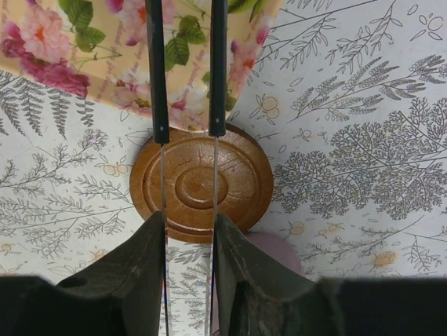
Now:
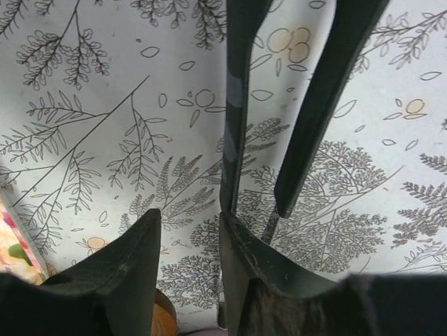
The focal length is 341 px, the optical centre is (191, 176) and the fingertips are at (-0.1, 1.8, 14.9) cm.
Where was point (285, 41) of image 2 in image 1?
out of view
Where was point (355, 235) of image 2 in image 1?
[430, 189]
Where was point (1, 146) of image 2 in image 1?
out of view
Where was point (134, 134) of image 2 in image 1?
[375, 25]
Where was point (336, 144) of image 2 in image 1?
out of view
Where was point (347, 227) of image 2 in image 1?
[431, 179]
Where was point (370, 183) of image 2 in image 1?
out of view
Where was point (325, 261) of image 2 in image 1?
[396, 204]
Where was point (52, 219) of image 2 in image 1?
[260, 64]
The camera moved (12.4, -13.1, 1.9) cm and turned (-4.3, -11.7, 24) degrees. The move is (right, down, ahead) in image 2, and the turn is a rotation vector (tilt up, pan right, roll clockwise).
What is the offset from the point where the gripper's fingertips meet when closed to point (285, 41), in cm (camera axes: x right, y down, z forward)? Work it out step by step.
In image 1: out of view, so can't triangulate
Estimated depth ≈ 13.0 cm
Right of the camera = (x - centre x) * depth / focal length = (285 - 191) * 13.0 / 341 = 3.6 cm
Down from the camera = (y - centre y) * depth / focal length = (41 - 176) * 13.0 / 341 = -5.1 cm
From the fingertips = (right, down, depth) - fingertips = (3.6, -5.1, 13.0) - (-0.1, 1.8, 14.9) = (3.7, -6.9, -1.9) cm
Between the fingers? no
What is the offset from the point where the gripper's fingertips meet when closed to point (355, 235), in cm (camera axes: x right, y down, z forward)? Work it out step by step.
In image 1: (430, 189)
Lens distortion: small
Without the rotation = (430, 189) rotated by (4.3, 11.7, -24) degrees = (529, 29)
Disparity in y = 29 - 235 = -206 px
Pixels from centre = 29 - 176 = -147 px
Depth = (focal length * move down - pixels from centre * move ahead) / disparity = (341 * (-13.1) - (-147) * 1.9) / (-206) = (-4467.1 - (-279.3)) / (-206) = -4187.8 / (-206) = 20.3 cm
Right of the camera = (x - centre x) * depth / focal length = (355 - 191) * 20.3 / 341 = 9.8 cm
Down from the camera = (y - centre y) * depth / focal length = (235 - 176) * 20.3 / 341 = 3.5 cm
From the fingertips = (right, down, depth) - fingertips = (9.8, 3.5, 20.3) - (-0.1, 1.8, 14.9) = (9.9, 1.7, 5.4) cm
Between the fingers? no
